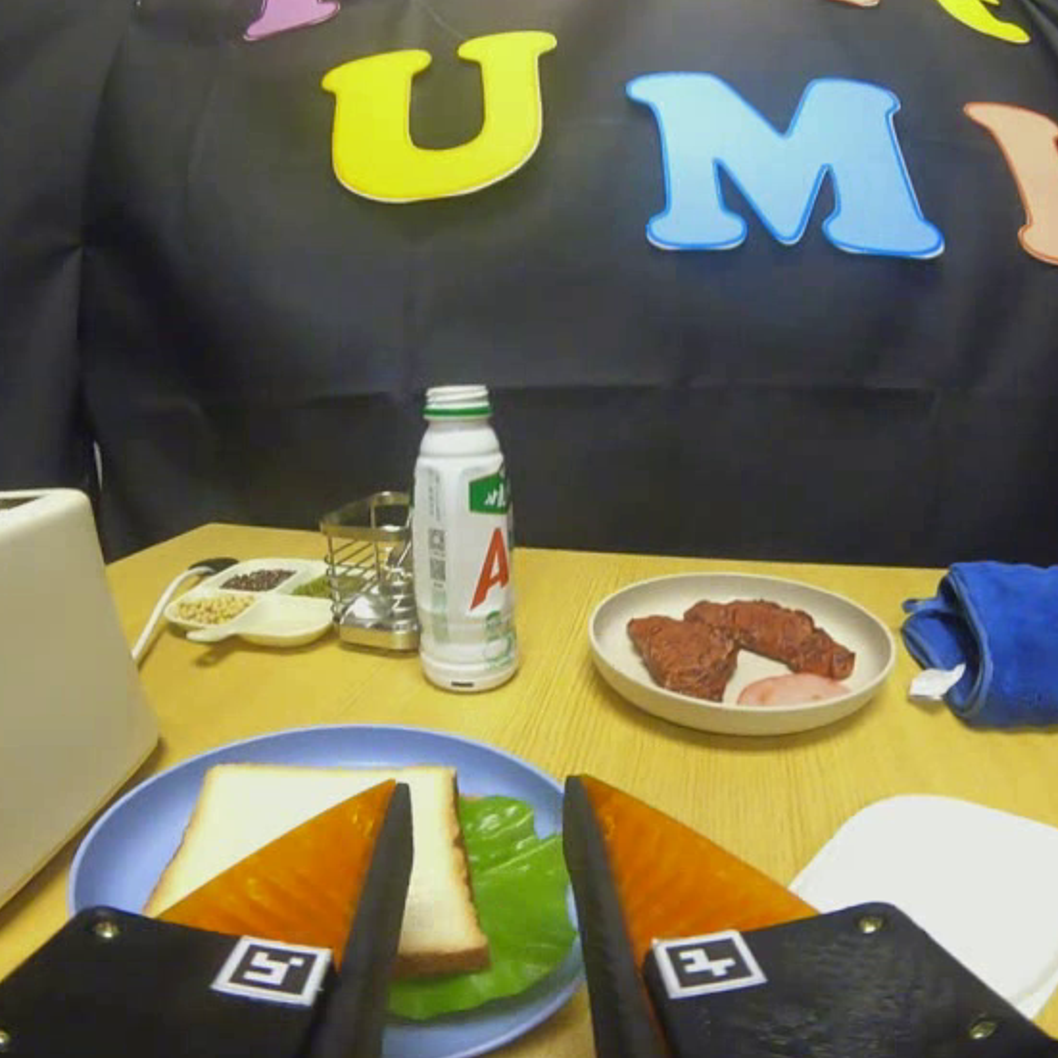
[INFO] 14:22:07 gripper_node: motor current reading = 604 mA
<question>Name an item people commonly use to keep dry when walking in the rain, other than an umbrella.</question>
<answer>A raincoat</answer>
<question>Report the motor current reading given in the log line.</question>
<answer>604 mA</answer>
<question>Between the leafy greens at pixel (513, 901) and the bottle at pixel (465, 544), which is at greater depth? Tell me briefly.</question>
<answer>I'd go with the bottle.</answer>
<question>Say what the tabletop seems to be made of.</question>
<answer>It seems to be made of light-coloured wood or a wood-look material.</answer>
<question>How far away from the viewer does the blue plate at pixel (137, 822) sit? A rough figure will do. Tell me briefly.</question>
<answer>I'd estimate 222mm.</answer>
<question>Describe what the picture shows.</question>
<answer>A two-fingered gripper reaches over a table set with bread and a green leaf on a plate, a bowl of meat, a bottle, and a blue cloth, with colourful letters on a dark backdrop behind.</answer>
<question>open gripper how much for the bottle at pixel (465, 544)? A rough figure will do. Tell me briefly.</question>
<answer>58mm wide.</answer>
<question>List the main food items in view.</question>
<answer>Bread, green leaf, browned meat, pink slice</answer>
